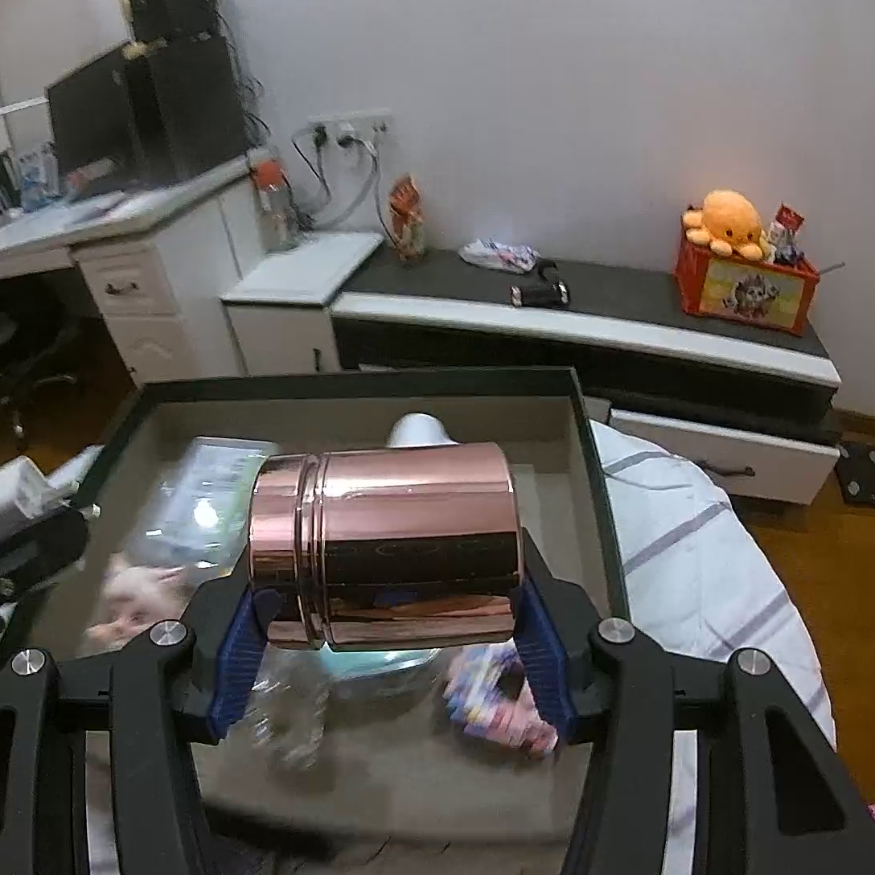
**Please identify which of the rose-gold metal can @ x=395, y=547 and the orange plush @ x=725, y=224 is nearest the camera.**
the rose-gold metal can

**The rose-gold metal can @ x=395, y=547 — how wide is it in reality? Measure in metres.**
about 0.052 metres

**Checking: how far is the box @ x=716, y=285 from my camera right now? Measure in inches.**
about 34.7 inches

